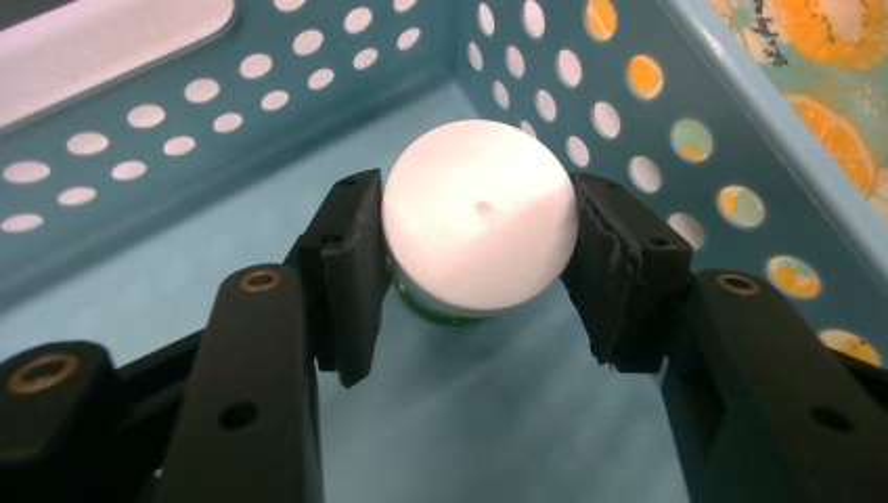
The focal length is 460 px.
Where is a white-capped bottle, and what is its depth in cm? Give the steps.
Location: (478, 214)
Endpoints: (450, 125), (511, 308)
Apparent span = sqrt((511 - 450)^2 + (308 - 125)^2) = 193 px
True span ≈ 3.7 cm
Distance = focal length * true span / apparent span = 460 * 3.7 / 193 = 8.8 cm
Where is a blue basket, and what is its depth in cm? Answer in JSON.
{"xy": [126, 158], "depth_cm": 12.1}
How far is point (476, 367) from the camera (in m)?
0.14
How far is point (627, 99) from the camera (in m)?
0.10
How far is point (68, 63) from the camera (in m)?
0.09
